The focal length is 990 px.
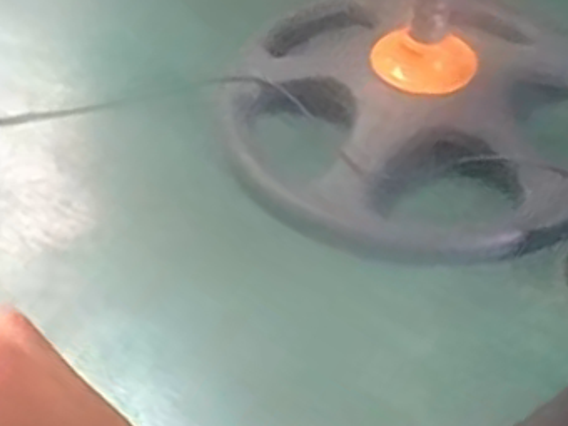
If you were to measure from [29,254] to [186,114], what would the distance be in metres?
0.25

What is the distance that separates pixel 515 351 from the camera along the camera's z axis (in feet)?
3.24

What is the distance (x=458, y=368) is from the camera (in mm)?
970

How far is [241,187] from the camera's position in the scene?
112.3cm

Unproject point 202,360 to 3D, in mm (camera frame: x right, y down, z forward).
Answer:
(-77, 140, 954)

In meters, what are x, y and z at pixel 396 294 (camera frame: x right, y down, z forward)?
(0.117, 0.085, 1.030)

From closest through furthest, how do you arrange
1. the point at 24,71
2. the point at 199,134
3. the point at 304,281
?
the point at 304,281
the point at 199,134
the point at 24,71

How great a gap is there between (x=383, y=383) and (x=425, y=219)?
220 mm

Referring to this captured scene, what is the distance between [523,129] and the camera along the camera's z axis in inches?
44.59

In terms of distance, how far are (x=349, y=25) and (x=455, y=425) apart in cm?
64.0

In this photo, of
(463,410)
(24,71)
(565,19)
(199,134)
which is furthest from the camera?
(565,19)

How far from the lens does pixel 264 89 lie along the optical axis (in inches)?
46.92

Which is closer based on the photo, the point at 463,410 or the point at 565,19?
the point at 463,410

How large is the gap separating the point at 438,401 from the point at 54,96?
25.35 inches

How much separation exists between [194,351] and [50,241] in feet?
0.75

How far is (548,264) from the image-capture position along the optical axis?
104.3 centimetres

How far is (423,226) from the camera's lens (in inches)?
42.73

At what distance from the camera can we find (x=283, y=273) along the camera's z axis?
3.425 feet

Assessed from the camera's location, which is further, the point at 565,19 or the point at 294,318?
the point at 565,19

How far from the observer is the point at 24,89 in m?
1.29

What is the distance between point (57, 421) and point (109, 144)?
90.3 centimetres

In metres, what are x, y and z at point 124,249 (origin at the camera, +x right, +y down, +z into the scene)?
(-0.168, 0.039, 1.061)

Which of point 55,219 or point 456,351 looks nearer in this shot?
point 456,351
